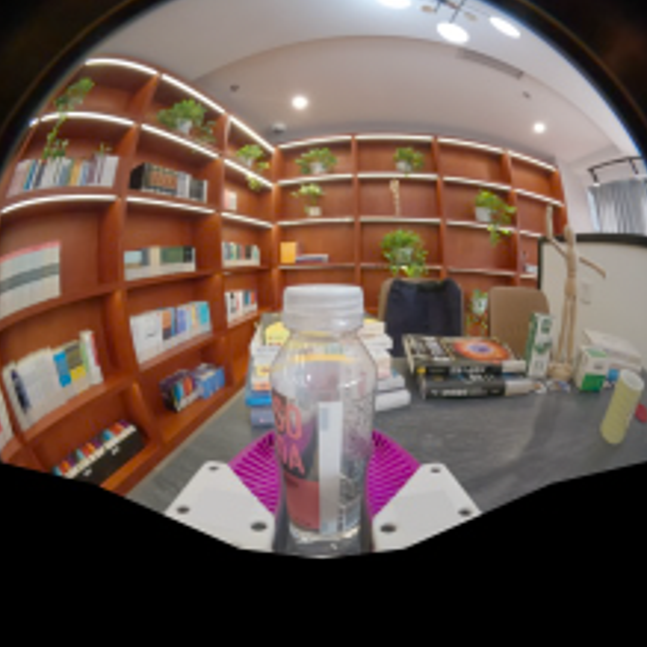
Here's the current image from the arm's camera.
Is the spot at pixel <539, 282> farther from the camera than the cardboard box at <539, 347>, or is it the other way around?
=> the spot at pixel <539, 282>
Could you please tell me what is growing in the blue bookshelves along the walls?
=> The shelves are reddish-brown wood, holding green potted plants.
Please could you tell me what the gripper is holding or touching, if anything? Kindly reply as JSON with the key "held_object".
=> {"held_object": "clear bottle with a white cap"}
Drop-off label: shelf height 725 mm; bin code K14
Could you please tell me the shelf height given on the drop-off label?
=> 725 mm
Measure how far the spot at pixel <370, 149> and the cardboard box at <539, 347> are from each other.
=> 97.8 inches
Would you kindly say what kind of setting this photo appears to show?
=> An office or study room
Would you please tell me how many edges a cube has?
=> 12 edges
